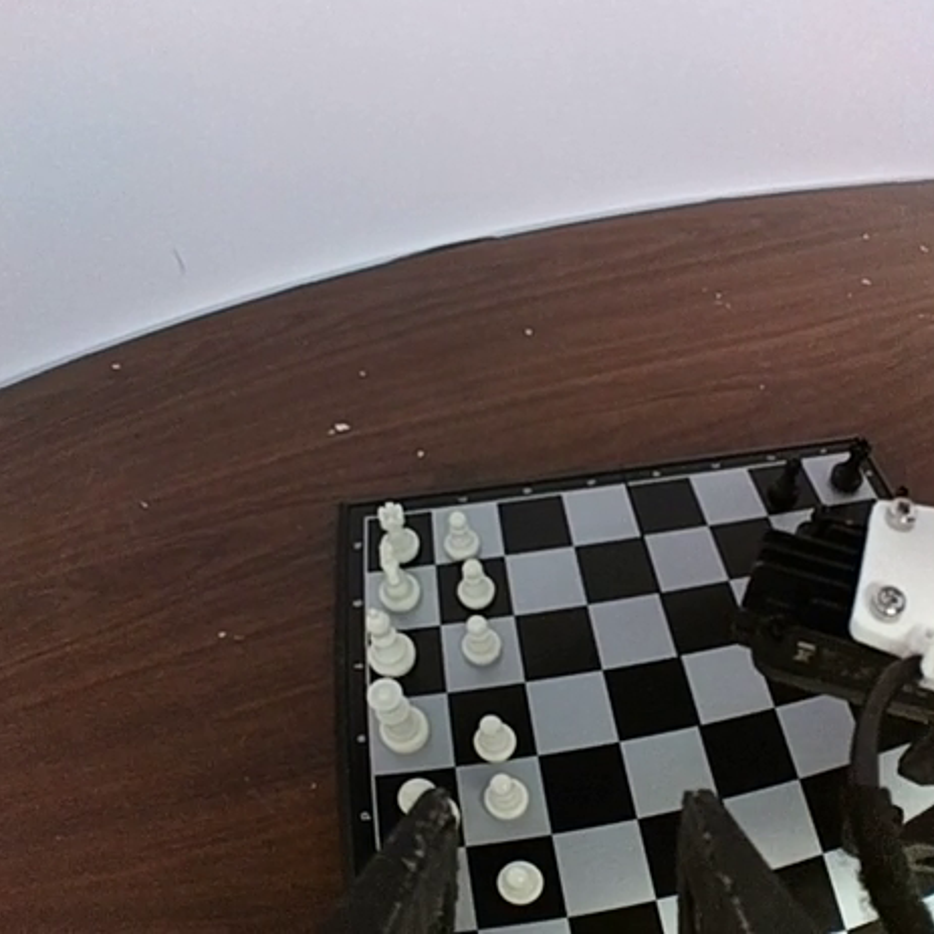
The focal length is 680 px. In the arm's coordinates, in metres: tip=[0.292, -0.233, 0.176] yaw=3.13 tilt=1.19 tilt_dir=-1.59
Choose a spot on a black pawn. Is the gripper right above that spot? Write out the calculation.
Black pawn: pixel (783, 491)
Spot straight below the gripper: (560, 922)
Error right in the image: about 0.109 m
Error up in the image: about 0.191 m
Image right, in the arm's axes = (cos(yaw), sin(yaw)) = (cos(3.13), sin(3.13)) = (-1.000, 0.012)
Image up, in the arm's axes = (-sin(yaw), cos(yaw)) = (-0.012, -1.000)
Move = error right * image right + error up * image up = 0.109 * (-1.000, 0.012) + 0.191 * (-0.012, -1.000) = (-0.111, -0.190) m
Target = tip + move = (0.292, -0.233) + (-0.111, -0.190) = (0.181, -0.423) m
Length of the move = sqrt((-0.111)^2 + (-0.190)^2) = 0.220 m
Lined up (within 0.02 m)? 0.220 >= 0.02, so no
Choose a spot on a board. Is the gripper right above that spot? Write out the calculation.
Board: pixel (632, 701)
Spot straight below the gripper: (560, 922)
Error right in the image: about 0.028 m
Error up in the image: about 0.087 m
Image right, in the arm's axes = (cos(yaw), sin(yaw)) = (cos(3.13), sin(3.13)) = (-1.000, 0.012)
Image up, in the arm's axes = (-sin(yaw), cos(yaw)) = (-0.012, -1.000)
Move = error right * image right + error up * image up = 0.028 * (-1.000, 0.012) + 0.087 * (-0.012, -1.000) = (-0.029, -0.087) m
Target = tip + move = (0.292, -0.233) + (-0.029, -0.087) = (0.263, -0.320) m
Length of the move = sqrt((-0.029)^2 + (-0.087)^2) = 0.092 m
Lined up (within 0.02 m)? 0.092 >= 0.02, so no
